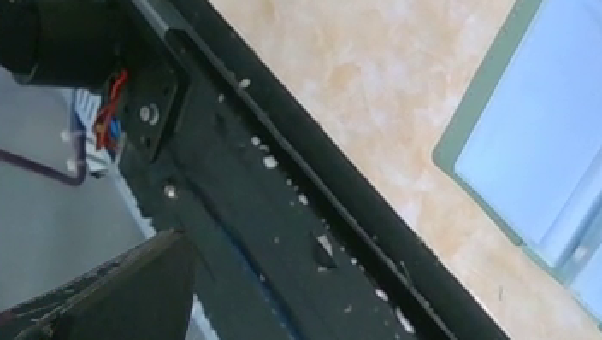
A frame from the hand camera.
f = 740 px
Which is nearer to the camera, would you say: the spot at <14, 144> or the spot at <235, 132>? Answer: The spot at <235, 132>.
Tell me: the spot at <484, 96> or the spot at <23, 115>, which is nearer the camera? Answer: The spot at <484, 96>.
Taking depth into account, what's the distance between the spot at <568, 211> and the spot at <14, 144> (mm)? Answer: Around 600 millimetres.
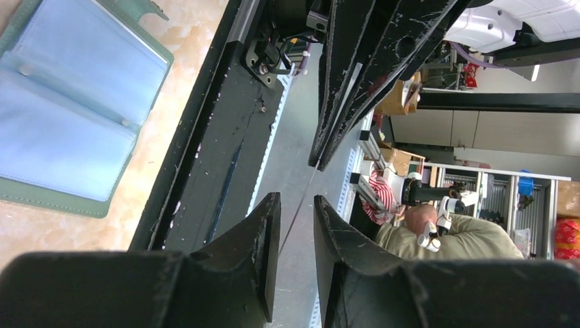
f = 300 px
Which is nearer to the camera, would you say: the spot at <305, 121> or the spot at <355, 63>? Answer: The spot at <355, 63>.
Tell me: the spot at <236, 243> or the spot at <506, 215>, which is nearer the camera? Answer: The spot at <236, 243>.
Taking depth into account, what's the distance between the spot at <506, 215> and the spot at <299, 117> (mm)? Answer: Around 3749 millimetres.
